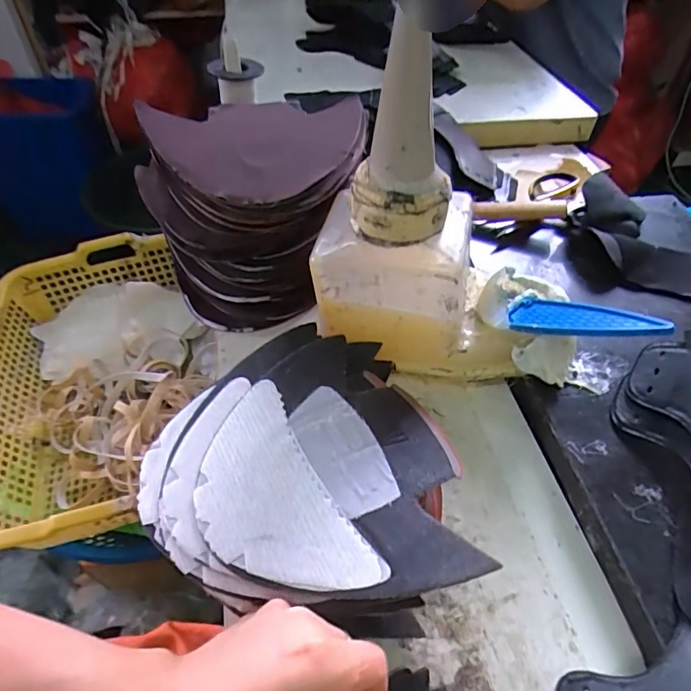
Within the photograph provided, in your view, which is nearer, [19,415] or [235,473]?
[235,473]

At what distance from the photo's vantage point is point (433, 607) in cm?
31.9

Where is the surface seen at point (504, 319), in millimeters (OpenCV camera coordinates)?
(130, -21, 400)

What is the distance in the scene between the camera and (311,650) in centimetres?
23.1

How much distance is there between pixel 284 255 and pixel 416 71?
0.20 metres

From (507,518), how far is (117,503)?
1.335 ft

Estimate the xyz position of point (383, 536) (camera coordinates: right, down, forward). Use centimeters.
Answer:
(2.3, 11.6, 29.4)

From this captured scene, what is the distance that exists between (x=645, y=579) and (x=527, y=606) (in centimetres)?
7.6

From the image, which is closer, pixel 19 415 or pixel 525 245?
pixel 525 245

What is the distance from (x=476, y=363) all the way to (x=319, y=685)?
26.1cm

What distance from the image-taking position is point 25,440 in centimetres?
72.2

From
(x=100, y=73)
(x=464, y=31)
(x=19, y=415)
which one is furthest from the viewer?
(x=100, y=73)

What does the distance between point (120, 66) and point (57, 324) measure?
99.7cm

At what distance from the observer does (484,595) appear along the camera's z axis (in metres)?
0.33

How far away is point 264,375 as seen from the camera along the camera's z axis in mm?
356

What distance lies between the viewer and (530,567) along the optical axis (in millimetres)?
339

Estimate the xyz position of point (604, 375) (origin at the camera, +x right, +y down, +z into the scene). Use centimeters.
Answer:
(22.5, 2.6, 42.3)

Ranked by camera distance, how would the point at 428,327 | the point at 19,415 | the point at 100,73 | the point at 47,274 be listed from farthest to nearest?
the point at 100,73, the point at 47,274, the point at 19,415, the point at 428,327

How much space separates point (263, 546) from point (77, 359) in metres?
0.65

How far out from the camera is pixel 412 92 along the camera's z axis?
30.4cm

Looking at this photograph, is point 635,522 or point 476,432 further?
point 476,432

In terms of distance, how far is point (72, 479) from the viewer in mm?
705

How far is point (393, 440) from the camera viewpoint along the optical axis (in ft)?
1.13
